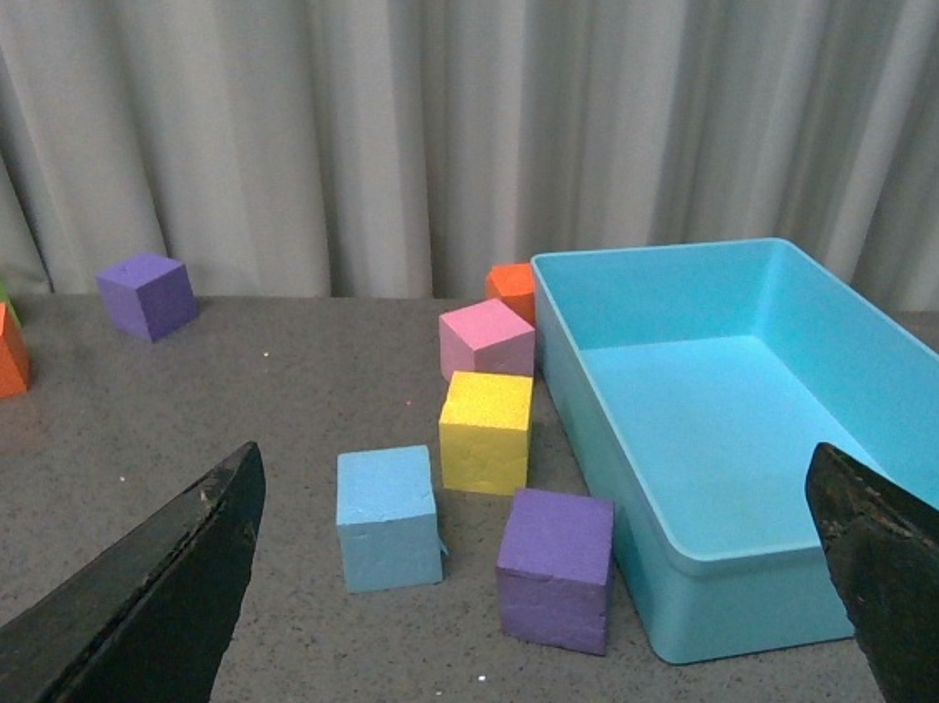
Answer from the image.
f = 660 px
**Work out how far the blue block is from the camera's viewpoint.
A) 0.679m
B) 1.232m
C) 0.374m**
C

**To grasp the blue block, what opening width is needed?
A) 0.057m
B) 0.122m
C) 0.262m
D) 0.026m**
A

**Roughly how long would you say the blue block is?
A) 0.019m
B) 0.031m
C) 0.051m
D) 0.084m**
D

